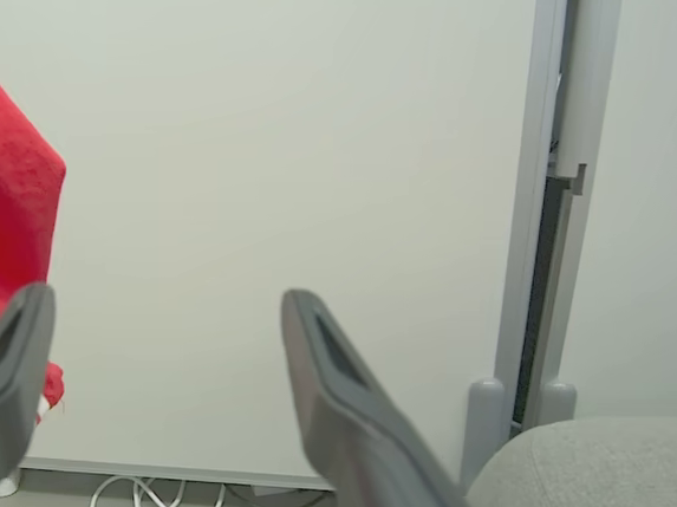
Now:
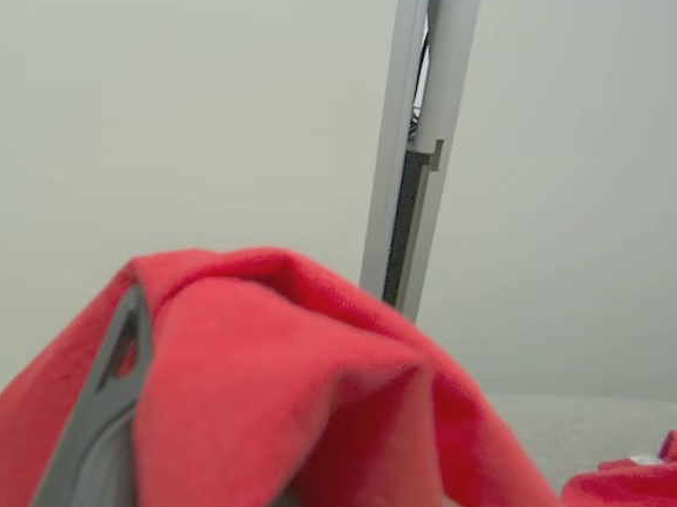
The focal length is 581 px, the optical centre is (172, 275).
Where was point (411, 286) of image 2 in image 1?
[557, 313]
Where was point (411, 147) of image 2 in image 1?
[552, 171]
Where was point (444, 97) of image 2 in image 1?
[585, 119]
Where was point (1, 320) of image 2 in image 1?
[144, 348]
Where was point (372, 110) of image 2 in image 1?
[509, 137]
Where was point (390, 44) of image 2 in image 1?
[526, 73]
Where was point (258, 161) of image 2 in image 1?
[393, 191]
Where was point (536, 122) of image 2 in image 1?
out of view
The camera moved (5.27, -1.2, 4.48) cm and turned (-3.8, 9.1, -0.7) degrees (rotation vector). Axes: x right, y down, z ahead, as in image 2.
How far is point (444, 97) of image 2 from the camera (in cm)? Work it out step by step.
Same point in image 1: (585, 119)
Lens distortion: too large to triangulate
Depth: about 60.4 cm
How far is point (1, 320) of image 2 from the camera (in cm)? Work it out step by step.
Same point in image 1: (144, 348)
Lens distortion: small
Without the rotation = (144, 348) rotated by (3.8, -9.1, 0.7) degrees = (50, 309)
Disparity in x = 50 - 1 = 49 px
Pixels from centre = 50 - 172 = -122 px
Depth = (focal length * move right - pixels from centre * move ahead) / disparity = (581 * 5.27 - (-122) * 4.48) / 49 = (3061.87 - (-546.56)) / 49 = 3608.43 / 49 = 73.6 cm
